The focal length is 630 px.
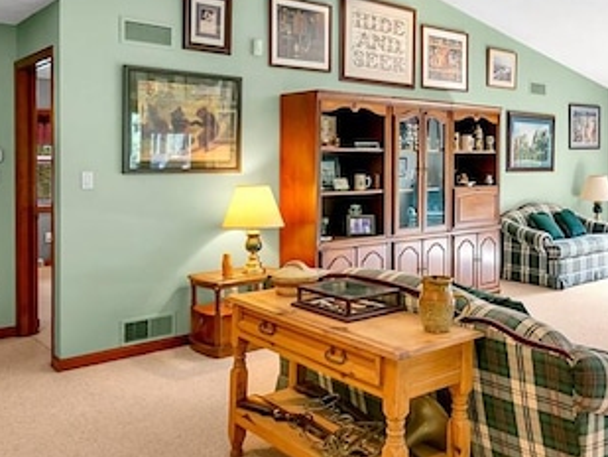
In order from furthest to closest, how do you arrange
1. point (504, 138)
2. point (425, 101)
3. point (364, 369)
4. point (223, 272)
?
1. point (504, 138)
2. point (425, 101)
3. point (223, 272)
4. point (364, 369)

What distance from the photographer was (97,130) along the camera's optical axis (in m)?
4.41

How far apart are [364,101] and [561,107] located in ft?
12.4

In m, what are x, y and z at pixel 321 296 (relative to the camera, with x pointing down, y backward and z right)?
(0.28, -2.69, 0.09)

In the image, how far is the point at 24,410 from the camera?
3.80m

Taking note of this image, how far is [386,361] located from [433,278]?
0.36 m

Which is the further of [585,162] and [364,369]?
[585,162]

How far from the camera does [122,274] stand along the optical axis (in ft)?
15.1

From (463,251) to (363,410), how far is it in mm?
3358

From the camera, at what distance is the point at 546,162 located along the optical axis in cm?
743

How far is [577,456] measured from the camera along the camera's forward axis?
2.14m

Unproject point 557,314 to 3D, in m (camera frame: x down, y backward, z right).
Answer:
(0.75, -5.31, 2.21)

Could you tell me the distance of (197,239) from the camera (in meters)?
4.88

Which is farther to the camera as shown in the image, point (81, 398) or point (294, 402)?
point (81, 398)

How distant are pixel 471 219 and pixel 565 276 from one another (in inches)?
49.6

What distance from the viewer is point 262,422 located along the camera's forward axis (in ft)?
9.47

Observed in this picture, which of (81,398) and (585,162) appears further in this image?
(585,162)

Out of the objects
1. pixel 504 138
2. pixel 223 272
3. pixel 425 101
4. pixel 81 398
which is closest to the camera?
pixel 81 398

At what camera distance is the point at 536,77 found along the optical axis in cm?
719

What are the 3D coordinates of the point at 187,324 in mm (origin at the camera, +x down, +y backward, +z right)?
(677, -4907, -806)

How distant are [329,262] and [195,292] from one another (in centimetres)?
100

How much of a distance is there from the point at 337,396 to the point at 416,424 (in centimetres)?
49

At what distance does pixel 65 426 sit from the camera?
11.7 ft
